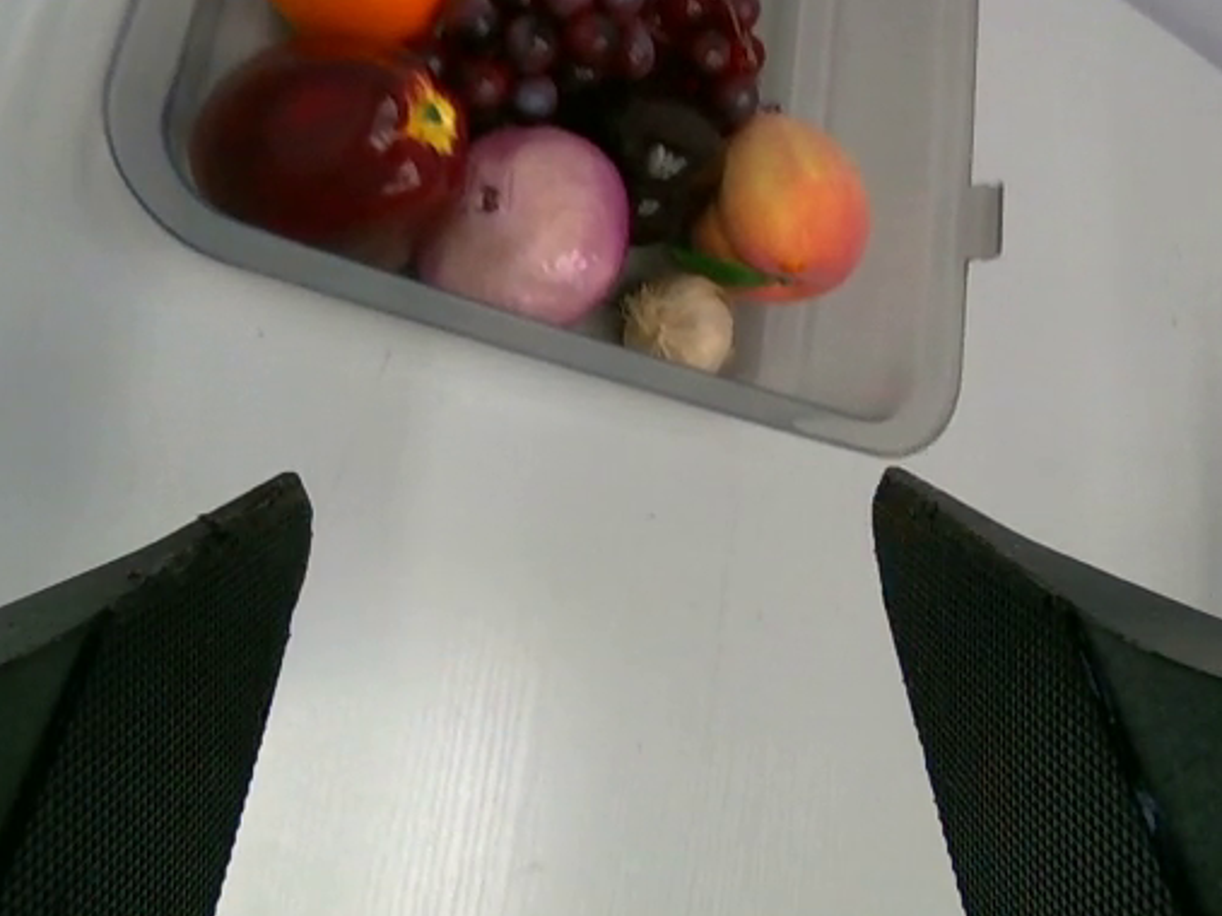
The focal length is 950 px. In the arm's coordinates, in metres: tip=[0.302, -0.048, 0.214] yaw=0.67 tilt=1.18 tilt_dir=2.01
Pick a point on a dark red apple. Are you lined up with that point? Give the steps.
Dark red apple: pixel (321, 143)
Spot straight below the gripper: (311, 537)
Offset right in the image ~ -0.020 m
Offset up in the image ~ 0.107 m
Image right, in the arm's axes = (cos(yaw), sin(yaw)) = (cos(0.67), sin(0.67)) = (0.784, 0.621)
Image up, in the arm's axes = (-sin(yaw), cos(yaw)) = (-0.621, 0.784)
Move = offset right * image right + offset up * image up = -0.020 * (0.784, 0.621) + 0.107 * (-0.621, 0.784) = (-0.082, 0.071) m
Target = tip + move = (0.302, -0.048) + (-0.082, 0.071) = (0.220, 0.023) m
Distance to move = sqrt((-0.082)**2 + 0.071**2) = 0.108 m
Lined up (within 0.02 m)? 0.108 >= 0.02, so no
